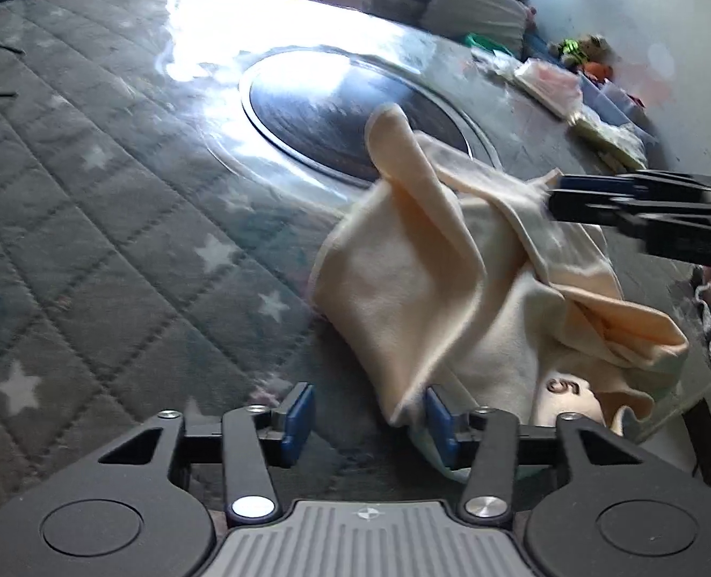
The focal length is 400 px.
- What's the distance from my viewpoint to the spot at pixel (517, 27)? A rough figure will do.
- around 166 cm
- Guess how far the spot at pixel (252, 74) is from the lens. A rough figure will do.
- around 33 cm
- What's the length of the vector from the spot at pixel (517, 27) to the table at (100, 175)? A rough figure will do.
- around 221 cm
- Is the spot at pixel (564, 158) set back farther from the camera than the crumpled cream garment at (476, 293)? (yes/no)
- yes
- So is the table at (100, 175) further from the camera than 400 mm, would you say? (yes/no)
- no
